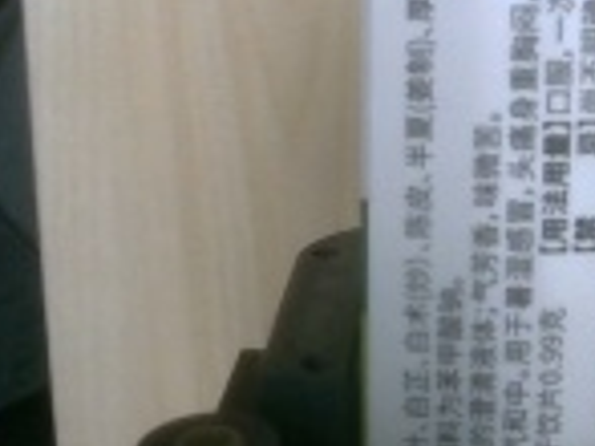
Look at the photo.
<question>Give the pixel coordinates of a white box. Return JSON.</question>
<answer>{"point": [536, 58]}</answer>
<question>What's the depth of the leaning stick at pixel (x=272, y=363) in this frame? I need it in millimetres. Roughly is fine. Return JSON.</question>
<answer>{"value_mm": null}</answer>
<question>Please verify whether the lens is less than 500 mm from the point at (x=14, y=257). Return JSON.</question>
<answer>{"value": true}</answer>
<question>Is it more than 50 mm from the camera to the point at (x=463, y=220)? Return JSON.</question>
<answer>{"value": true}</answer>
